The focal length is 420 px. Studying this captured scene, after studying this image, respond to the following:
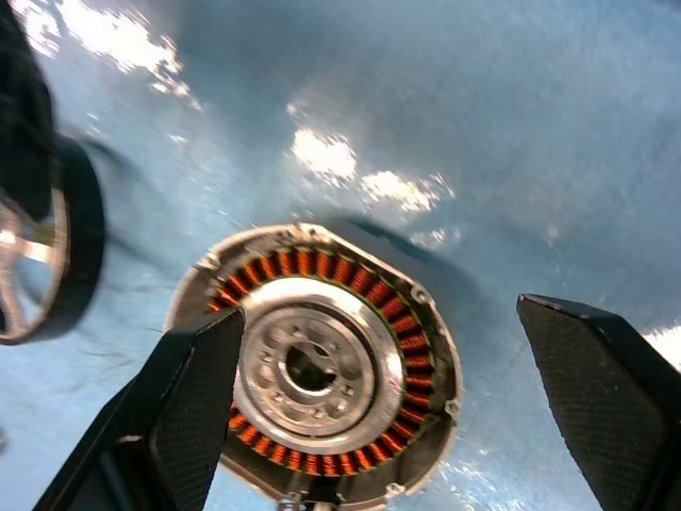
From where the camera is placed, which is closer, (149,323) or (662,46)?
(662,46)

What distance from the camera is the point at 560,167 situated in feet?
0.421

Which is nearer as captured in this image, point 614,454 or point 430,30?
point 614,454

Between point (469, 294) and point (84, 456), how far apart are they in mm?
119

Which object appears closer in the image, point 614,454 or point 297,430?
point 614,454

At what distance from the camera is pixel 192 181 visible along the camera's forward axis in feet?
0.541

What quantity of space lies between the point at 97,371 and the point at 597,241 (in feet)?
0.718

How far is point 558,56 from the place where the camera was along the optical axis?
0.392 feet

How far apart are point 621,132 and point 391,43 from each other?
0.242ft

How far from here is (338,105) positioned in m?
0.144

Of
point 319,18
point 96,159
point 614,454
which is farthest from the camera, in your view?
point 96,159

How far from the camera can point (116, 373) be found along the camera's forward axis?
0.653ft

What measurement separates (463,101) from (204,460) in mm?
120

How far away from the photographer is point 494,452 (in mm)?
151

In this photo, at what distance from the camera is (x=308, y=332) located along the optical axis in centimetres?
12.9

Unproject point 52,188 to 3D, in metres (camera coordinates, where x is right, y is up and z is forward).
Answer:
(-0.090, 0.022, 0.131)

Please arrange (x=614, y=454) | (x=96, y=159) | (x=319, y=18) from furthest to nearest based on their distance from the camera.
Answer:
1. (x=96, y=159)
2. (x=319, y=18)
3. (x=614, y=454)

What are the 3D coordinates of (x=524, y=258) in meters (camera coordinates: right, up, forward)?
(0.060, 0.000, 0.138)

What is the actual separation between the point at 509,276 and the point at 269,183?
3.55 inches

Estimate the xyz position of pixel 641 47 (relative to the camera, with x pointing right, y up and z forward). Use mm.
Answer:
(81, 56, 111)

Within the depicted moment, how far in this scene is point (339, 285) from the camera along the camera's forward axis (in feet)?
0.411

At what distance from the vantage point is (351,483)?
0.129 meters
